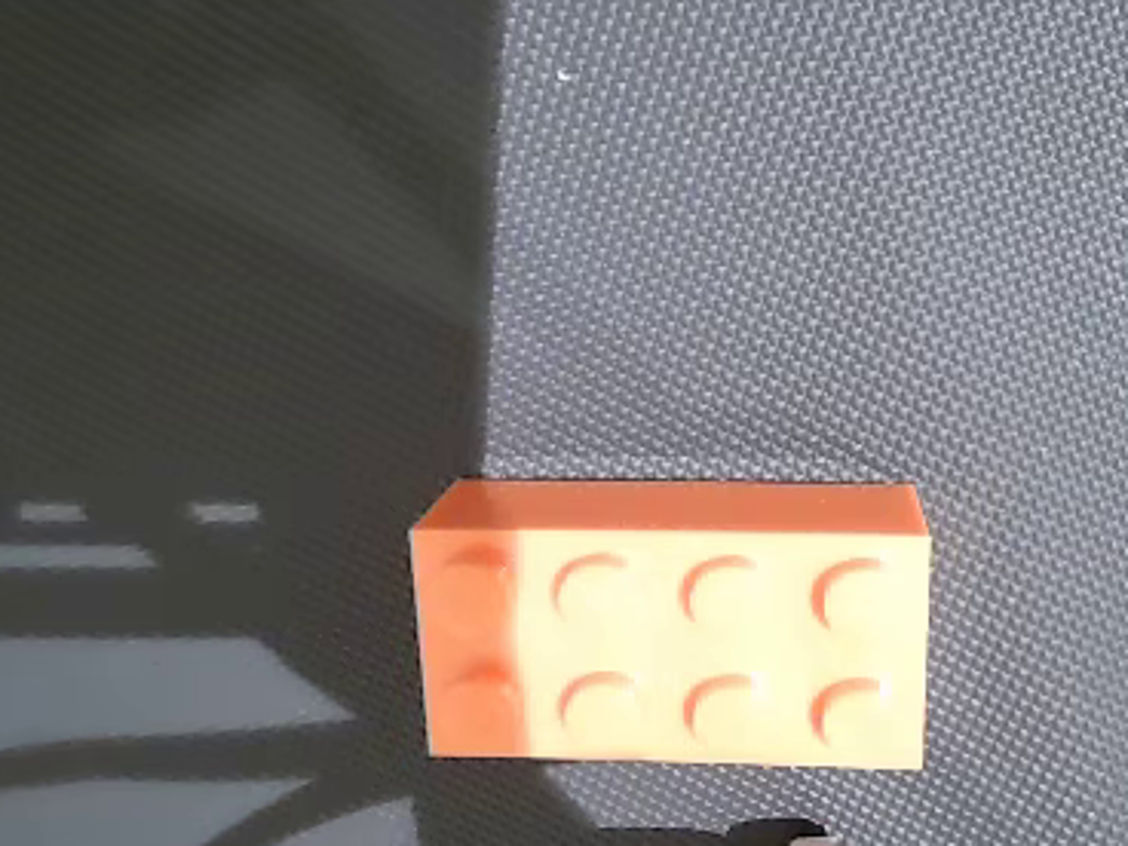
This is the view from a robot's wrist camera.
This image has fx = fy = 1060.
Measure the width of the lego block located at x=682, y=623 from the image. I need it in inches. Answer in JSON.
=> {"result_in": 0.8}
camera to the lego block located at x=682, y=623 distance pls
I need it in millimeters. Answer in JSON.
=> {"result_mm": 75}
